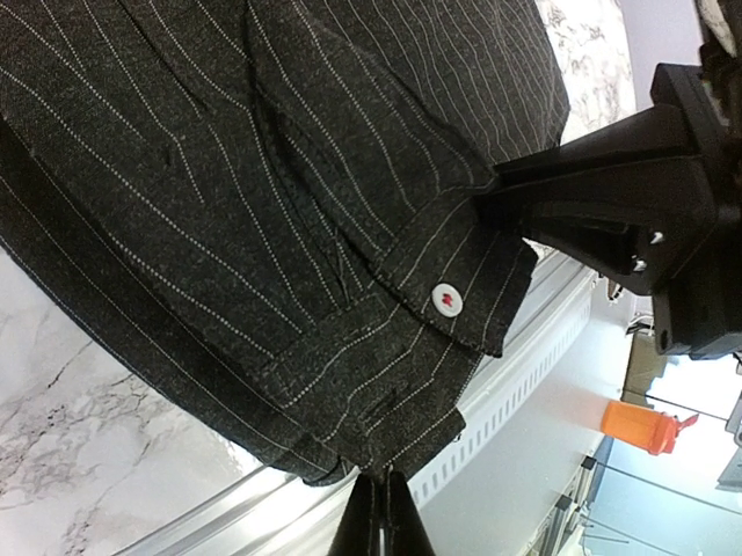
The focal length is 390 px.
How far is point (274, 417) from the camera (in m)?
0.139
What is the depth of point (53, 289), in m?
0.089
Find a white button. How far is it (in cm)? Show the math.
Pixel: (446, 298)
Edge pixels: (435, 288), (459, 312)
Apparent size = √((459 - 435)² + (312 - 288)²) = 34 px
Physical size ≈ 1.2 cm
Depth = focal length × physical size / apparent size = 390 × 1.2 / 34 = 13.8 cm
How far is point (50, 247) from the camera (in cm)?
8.6
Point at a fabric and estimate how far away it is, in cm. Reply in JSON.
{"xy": [240, 182], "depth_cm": 11.5}
